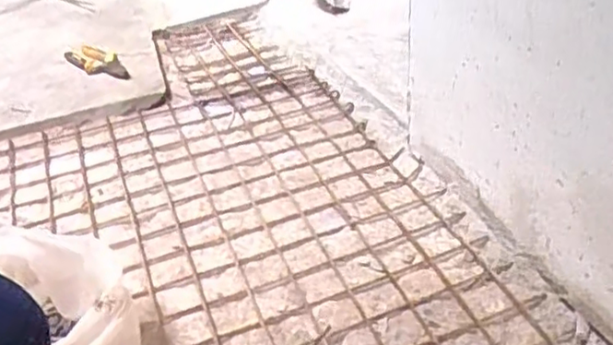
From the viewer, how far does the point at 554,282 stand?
739 mm

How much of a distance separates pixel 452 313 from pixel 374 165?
0.317 m

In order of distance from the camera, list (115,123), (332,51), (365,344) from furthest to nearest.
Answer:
1. (332,51)
2. (115,123)
3. (365,344)

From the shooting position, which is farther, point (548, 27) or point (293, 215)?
point (293, 215)

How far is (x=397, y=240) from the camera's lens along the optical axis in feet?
2.842

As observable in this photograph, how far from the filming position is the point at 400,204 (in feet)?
3.073

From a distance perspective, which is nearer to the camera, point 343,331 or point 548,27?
point 548,27

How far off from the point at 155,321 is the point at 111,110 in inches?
22.04

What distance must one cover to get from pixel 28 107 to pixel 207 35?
439 mm

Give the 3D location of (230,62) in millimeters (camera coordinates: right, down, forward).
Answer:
(-161, -234, 1403)

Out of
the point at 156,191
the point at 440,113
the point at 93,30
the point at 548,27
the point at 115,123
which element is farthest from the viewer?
the point at 93,30

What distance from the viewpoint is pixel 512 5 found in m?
0.647

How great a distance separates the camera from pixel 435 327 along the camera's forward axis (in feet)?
2.411

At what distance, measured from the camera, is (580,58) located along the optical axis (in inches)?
23.49

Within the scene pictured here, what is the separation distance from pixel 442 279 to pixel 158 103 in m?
0.673

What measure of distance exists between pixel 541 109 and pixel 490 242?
21.4 centimetres

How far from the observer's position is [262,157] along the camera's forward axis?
3.502ft

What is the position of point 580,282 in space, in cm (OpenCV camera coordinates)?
(28.5, 11.5, 68.8)

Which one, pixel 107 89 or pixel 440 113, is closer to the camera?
pixel 440 113

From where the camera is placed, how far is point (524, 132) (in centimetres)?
72.0

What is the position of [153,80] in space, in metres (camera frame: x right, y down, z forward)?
(-0.300, -0.180, 1.292)

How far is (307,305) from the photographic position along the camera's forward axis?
0.786m

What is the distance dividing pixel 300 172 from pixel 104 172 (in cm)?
33.0
